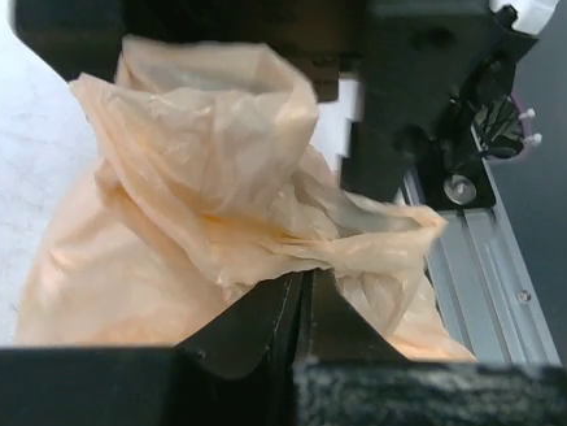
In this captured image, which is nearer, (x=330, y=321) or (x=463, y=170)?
(x=330, y=321)

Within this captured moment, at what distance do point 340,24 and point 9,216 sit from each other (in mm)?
357

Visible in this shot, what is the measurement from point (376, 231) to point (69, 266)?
82 mm

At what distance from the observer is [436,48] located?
0.096m

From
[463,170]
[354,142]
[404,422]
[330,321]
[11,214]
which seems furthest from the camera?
[463,170]

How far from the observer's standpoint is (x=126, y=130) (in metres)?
0.116

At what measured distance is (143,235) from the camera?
0.442 feet

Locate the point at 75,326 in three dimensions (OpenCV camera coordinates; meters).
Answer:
(-0.053, 0.029, 0.135)

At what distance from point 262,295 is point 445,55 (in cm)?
6.0

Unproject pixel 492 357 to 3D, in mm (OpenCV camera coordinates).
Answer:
(161, 111, 383)

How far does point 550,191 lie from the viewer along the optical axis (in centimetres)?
46.5

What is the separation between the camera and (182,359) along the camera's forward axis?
3.9cm

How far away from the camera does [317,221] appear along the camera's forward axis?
13.5 centimetres

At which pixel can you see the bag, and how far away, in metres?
[208, 183], 0.120 metres

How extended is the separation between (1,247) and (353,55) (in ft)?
1.118

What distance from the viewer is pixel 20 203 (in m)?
0.403

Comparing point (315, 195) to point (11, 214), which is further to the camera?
point (11, 214)

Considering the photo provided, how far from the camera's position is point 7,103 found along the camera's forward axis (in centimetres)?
44.5
